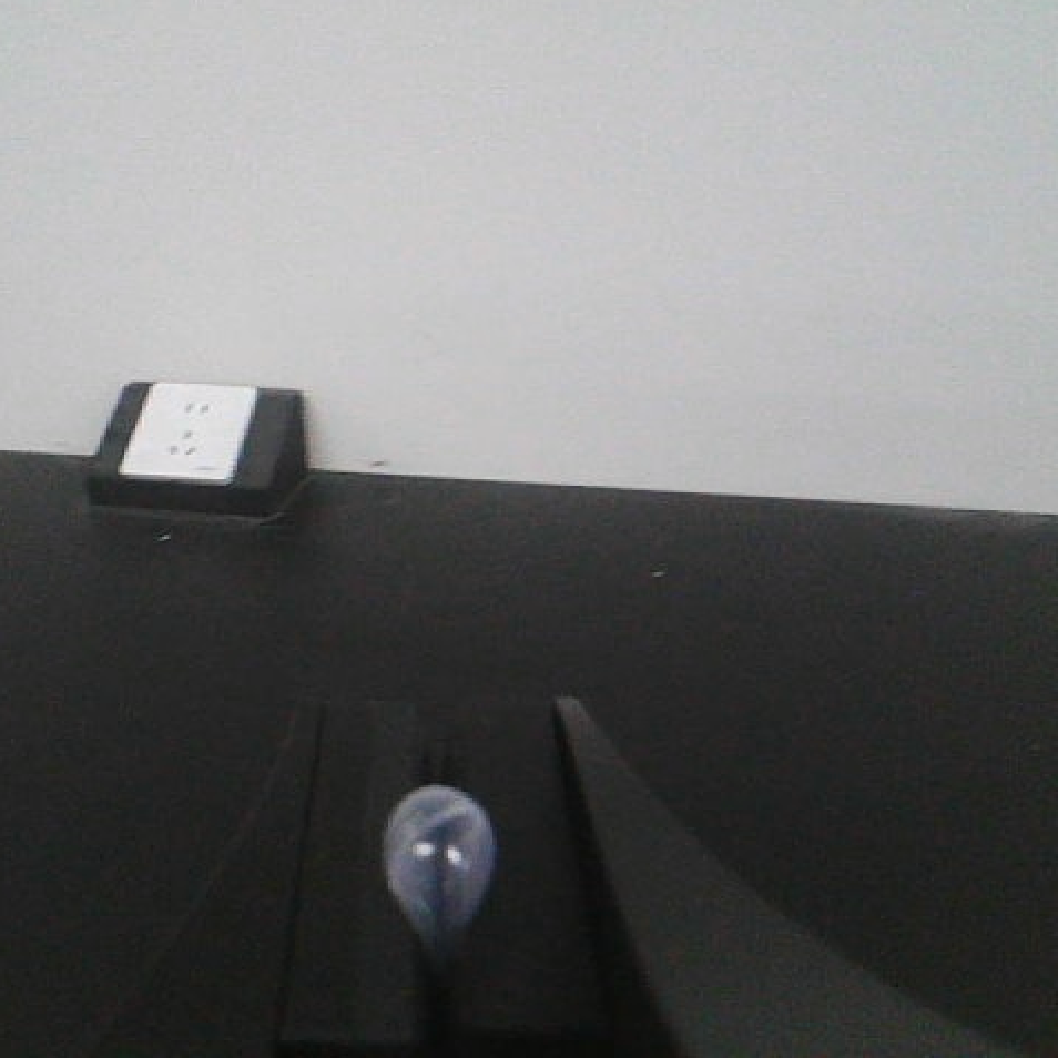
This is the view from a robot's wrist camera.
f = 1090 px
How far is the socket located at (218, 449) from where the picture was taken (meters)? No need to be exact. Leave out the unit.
0.79

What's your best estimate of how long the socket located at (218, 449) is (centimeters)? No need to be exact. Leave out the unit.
15

